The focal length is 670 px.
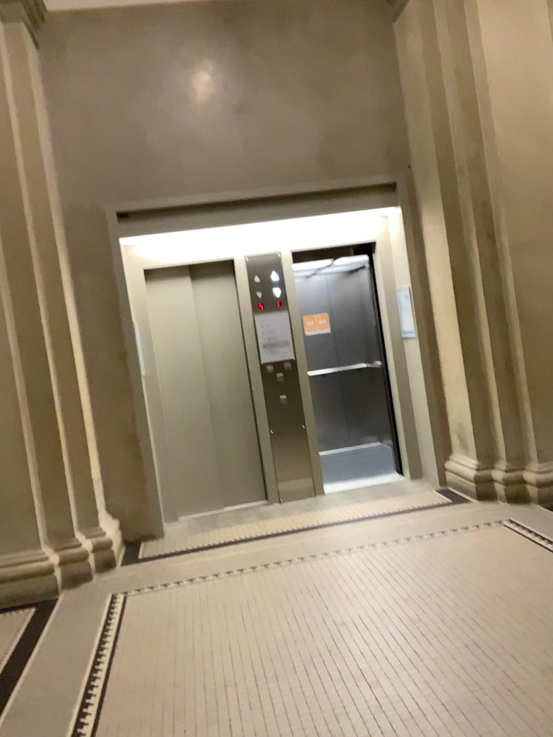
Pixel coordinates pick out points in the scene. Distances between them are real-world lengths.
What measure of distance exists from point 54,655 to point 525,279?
12.8 feet

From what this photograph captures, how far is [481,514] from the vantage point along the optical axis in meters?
4.64

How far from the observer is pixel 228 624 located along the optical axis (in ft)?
11.6

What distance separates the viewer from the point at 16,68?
467 cm

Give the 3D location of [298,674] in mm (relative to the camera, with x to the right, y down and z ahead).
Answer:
(92, 1308, 2913)

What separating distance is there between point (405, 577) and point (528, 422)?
1.75 metres

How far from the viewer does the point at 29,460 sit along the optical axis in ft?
15.0

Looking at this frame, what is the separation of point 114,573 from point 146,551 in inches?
18.7

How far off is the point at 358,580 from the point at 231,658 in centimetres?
101

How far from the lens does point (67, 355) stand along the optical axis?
15.9 ft

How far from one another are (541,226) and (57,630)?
416 cm

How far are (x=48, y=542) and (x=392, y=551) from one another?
233 centimetres

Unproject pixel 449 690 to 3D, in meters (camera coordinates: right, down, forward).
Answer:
(0.67, 1.24, 2.63)

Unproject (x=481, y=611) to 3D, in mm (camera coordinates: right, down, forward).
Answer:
(988, 1173, 3277)

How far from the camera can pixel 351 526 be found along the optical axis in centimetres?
490

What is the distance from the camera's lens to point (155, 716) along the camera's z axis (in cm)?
270

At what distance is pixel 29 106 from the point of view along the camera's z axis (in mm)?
4743

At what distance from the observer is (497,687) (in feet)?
8.58
